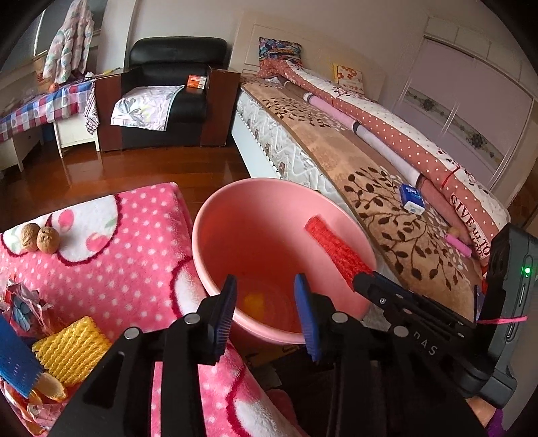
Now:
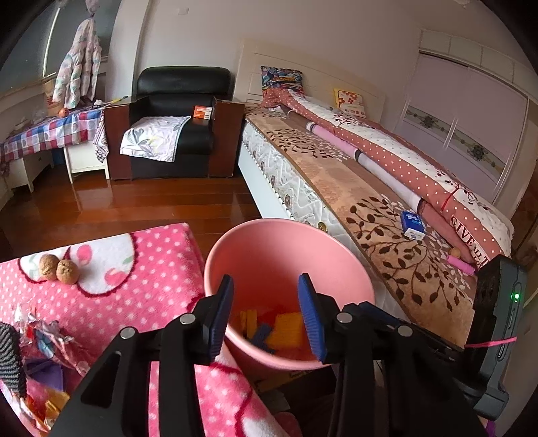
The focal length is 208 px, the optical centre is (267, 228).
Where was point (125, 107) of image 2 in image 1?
[117, 77]
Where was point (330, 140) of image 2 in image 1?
[328, 111]
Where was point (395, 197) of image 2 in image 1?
[393, 171]
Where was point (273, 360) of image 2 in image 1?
[265, 331]
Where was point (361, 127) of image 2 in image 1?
[361, 100]
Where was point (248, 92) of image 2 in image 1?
[245, 62]
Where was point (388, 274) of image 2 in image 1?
[387, 246]
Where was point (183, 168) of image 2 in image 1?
[175, 137]
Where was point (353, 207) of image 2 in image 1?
[351, 176]
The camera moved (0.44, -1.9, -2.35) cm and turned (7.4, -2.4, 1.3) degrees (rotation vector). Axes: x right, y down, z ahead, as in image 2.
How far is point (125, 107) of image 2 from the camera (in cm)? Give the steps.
Same point in image 1: (117, 77)
Lens distortion: too large to triangulate
Depth by eye ≈ 86.7 cm
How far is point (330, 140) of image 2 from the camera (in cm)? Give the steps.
Same point in image 1: (328, 111)
Lens distortion: too large to triangulate
Depth by eye ≈ 89.5 cm
